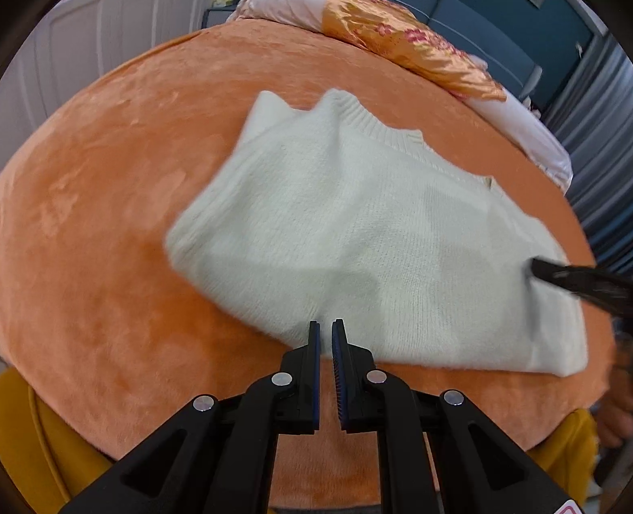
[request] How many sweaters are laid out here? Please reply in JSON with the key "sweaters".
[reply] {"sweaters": 1}
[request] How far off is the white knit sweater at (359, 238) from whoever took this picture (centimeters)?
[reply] 16.0 centimetres.
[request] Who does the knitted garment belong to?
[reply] I can't tell from the photo who owns the knitted garment.
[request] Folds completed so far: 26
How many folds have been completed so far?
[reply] 26 folds
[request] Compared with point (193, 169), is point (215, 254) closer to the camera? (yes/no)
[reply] Yes.
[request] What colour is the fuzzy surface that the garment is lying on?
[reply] The fuzzy surface is orange.
